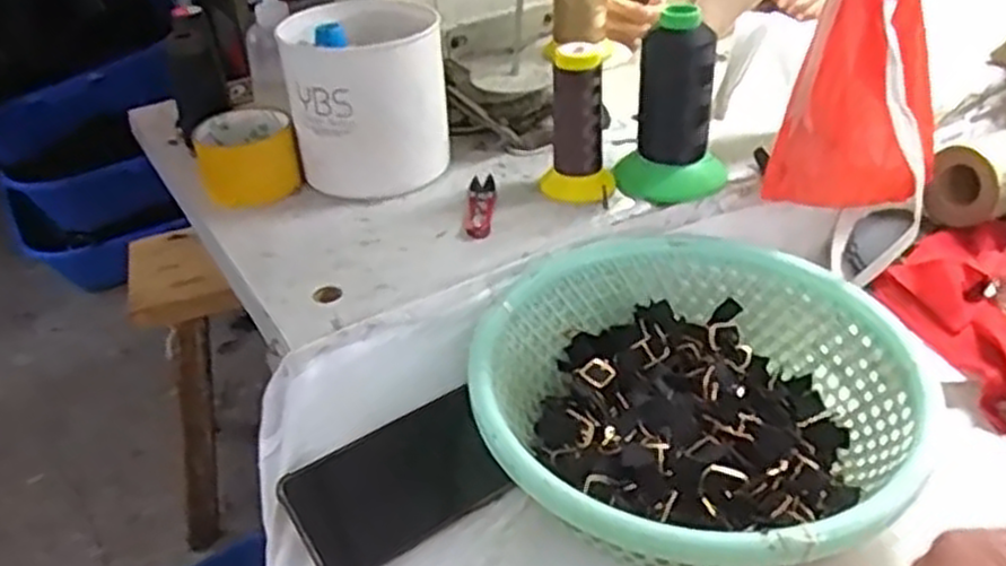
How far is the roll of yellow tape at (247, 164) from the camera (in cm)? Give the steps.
Endpoints: (194, 157), (298, 157)
Real size ≈ 8.9 cm
Size in the image = 298 - 194 = 104 px
Focal length ≈ 860 px
Depth = focal length × real size / size in the image = 860 × 8.9 / 104 = 73.6 cm
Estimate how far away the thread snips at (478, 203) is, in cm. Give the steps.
Endpoints: (487, 174), (479, 239)
Real size ≈ 5.2 cm
Size in the image = √((487 - 479)² + (239 - 174)²) = 65 px
Depth = focal length × real size / size in the image = 860 × 5.2 / 65 = 68.8 cm
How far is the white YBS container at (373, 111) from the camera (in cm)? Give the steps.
Endpoints: (362, 0), (362, 199)
Real size ≈ 16.6 cm
Size in the image = 199 - 0 = 199 px
Depth = focal length × real size / size in the image = 860 × 16.6 / 199 = 71.7 cm
